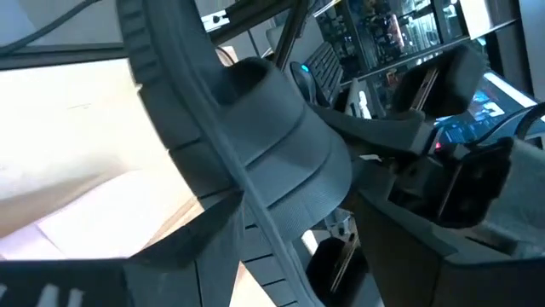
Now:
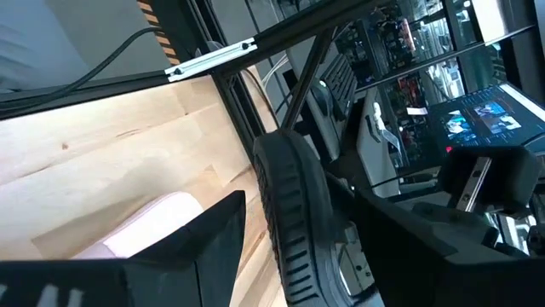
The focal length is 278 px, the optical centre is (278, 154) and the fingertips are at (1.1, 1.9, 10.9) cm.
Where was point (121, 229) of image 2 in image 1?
[62, 210]
